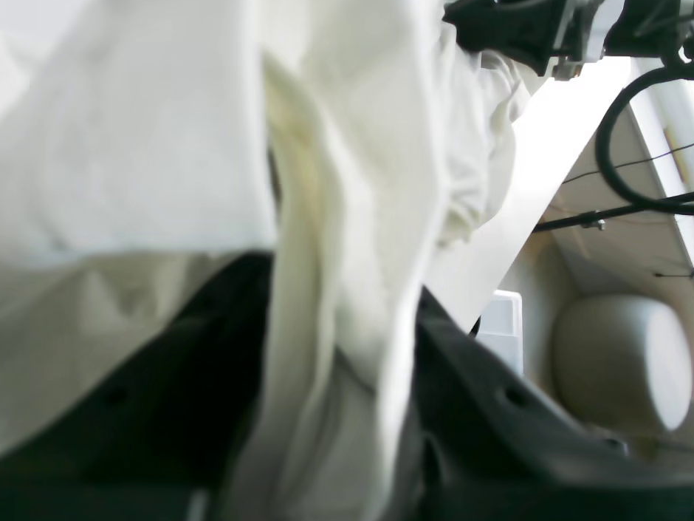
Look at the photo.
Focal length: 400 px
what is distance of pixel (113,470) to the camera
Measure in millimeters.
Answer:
48 millimeters
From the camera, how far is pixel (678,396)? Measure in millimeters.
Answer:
1334 millimeters
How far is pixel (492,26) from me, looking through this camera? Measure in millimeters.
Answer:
296 millimeters
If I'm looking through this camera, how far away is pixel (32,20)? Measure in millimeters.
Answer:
157 millimeters
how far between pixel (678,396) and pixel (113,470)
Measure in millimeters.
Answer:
1731 millimeters
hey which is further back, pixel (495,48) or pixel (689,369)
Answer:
Pixel (689,369)
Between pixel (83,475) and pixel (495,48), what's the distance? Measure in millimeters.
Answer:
346 millimeters
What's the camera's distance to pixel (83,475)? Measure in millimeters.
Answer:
46 millimeters
